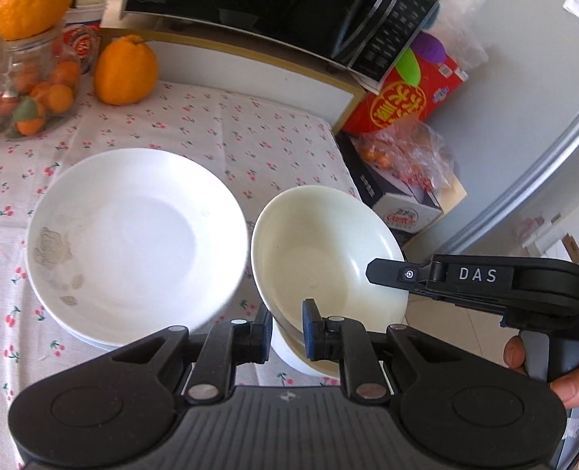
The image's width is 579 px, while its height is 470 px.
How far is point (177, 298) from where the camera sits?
0.207 meters

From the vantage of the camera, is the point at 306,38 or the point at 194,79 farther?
the point at 194,79

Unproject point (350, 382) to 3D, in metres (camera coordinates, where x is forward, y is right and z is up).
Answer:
(0.063, 0.015, -0.036)

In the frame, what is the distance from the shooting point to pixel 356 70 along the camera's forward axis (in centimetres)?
42.8

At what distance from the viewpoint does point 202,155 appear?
1.057 ft

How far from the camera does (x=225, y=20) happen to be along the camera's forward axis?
0.317m

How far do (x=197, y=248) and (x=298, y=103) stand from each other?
40.1 centimetres

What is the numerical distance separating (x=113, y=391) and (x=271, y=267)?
12.6 cm

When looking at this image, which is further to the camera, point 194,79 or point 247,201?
point 194,79

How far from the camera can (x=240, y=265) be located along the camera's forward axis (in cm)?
20.2

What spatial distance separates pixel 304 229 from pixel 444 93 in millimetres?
715

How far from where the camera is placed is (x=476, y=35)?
44.8 centimetres

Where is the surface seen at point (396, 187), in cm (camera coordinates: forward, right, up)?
(66.8, 26.6, 11.9)

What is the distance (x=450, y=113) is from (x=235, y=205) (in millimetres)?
789

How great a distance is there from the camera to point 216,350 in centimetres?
7.7

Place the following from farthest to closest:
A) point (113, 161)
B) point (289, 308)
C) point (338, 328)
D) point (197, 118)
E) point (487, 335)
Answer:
point (487, 335)
point (197, 118)
point (113, 161)
point (289, 308)
point (338, 328)

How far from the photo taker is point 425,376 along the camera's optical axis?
61mm

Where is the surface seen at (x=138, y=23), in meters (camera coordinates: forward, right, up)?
(0.325, -0.248, 0.354)

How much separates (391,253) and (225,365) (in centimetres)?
15.9

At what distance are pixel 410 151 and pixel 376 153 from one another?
0.291 feet

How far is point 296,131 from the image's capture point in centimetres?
45.9

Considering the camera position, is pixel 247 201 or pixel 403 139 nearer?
pixel 247 201

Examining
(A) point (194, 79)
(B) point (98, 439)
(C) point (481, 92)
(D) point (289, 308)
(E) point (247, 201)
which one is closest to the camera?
(B) point (98, 439)
